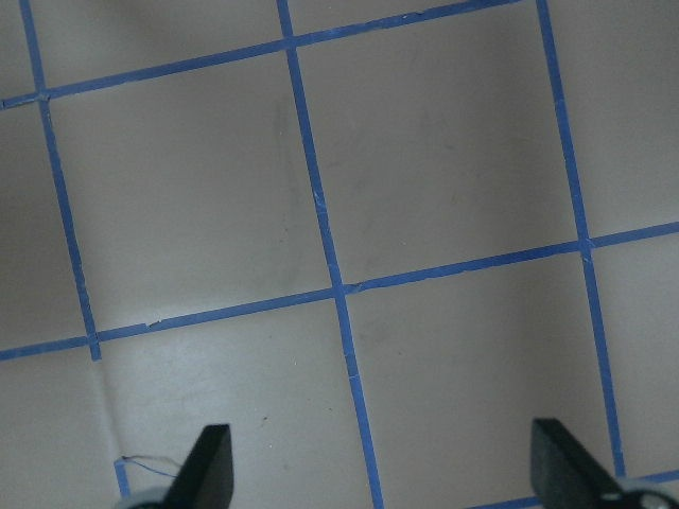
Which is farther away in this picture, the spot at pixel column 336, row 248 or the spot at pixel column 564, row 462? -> The spot at pixel column 336, row 248
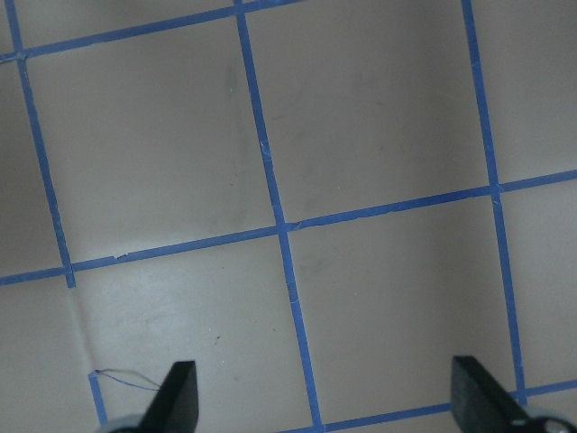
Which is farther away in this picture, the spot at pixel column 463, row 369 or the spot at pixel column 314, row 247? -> The spot at pixel column 314, row 247
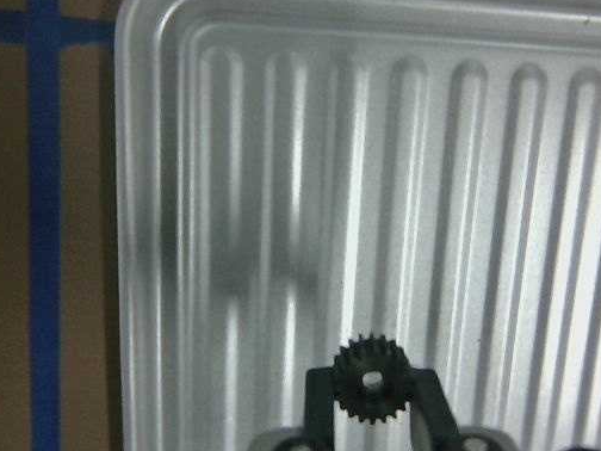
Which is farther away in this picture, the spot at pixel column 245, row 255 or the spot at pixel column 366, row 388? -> The spot at pixel column 245, row 255
